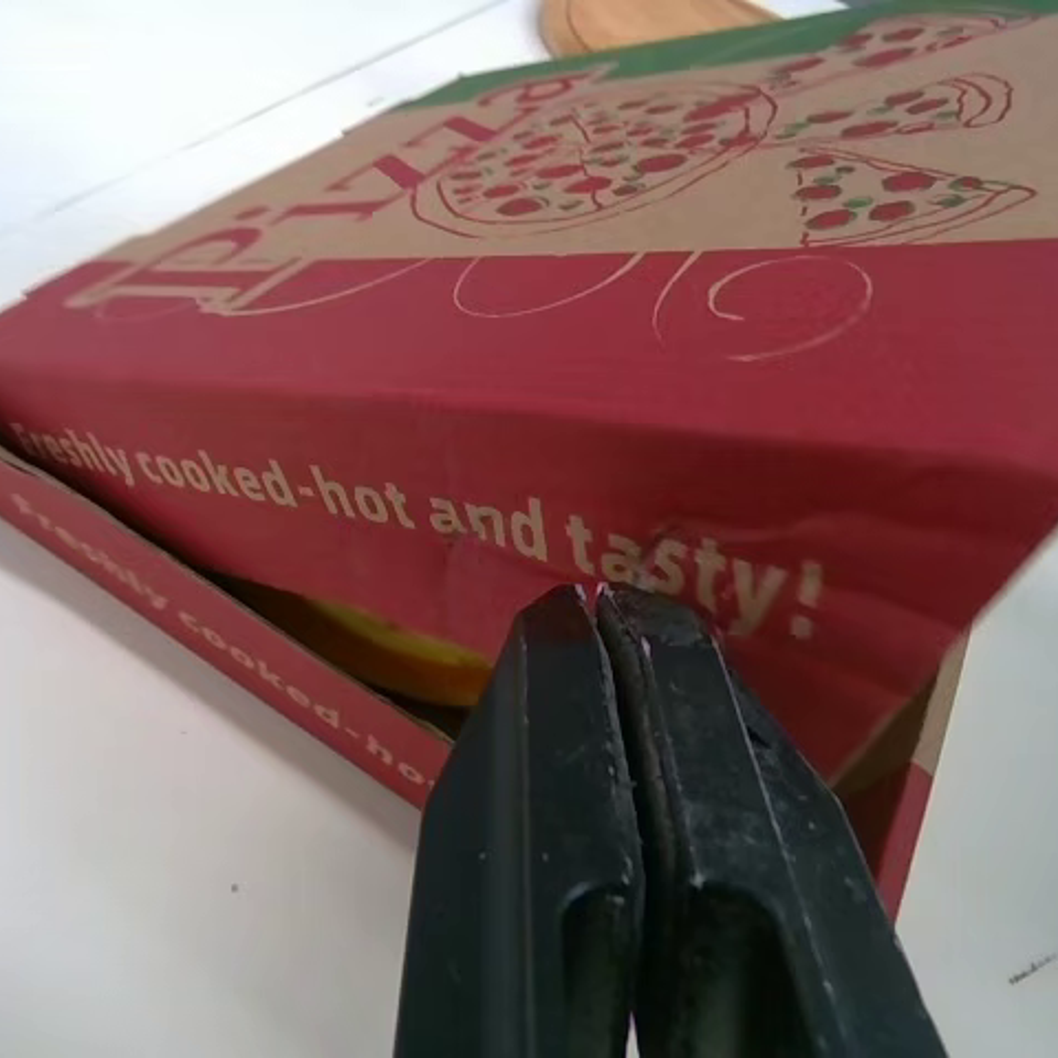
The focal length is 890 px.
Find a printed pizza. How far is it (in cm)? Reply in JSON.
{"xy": [854, 197], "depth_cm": 12.0}
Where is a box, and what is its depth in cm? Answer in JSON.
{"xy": [770, 325], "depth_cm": 9.7}
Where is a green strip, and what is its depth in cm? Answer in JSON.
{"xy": [761, 42], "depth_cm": 19.9}
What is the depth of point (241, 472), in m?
0.139
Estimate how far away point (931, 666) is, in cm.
8.3
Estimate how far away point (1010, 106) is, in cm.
13.1
